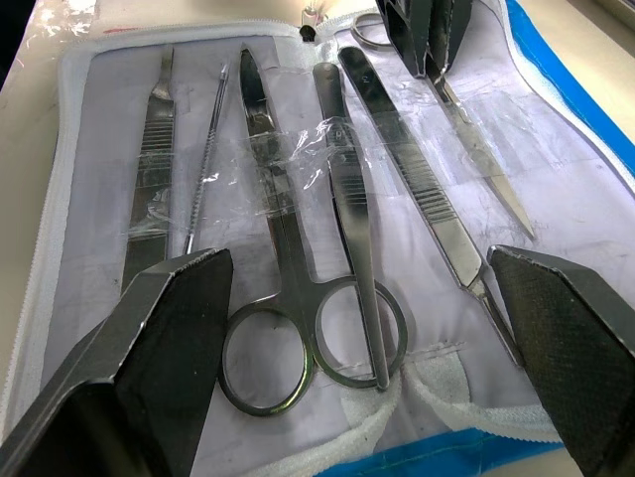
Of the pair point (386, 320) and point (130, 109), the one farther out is point (130, 109).
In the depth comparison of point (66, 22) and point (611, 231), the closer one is point (611, 231).
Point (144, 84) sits 141 millimeters from the camera.
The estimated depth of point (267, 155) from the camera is 122 millimeters.
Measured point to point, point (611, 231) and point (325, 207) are 79 millimeters apart.
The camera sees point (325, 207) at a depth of 113 millimeters.
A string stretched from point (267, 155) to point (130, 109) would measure 54 millimeters.
